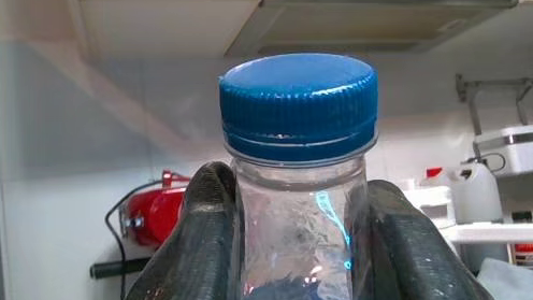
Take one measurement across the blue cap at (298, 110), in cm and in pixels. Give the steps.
Physical span ≈ 2.8 cm
Opposite edges: (220, 110), (377, 110)
Span in pixels = 377 - 220 = 157 px
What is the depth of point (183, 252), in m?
0.067
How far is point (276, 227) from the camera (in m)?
0.083
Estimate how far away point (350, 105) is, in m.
0.072
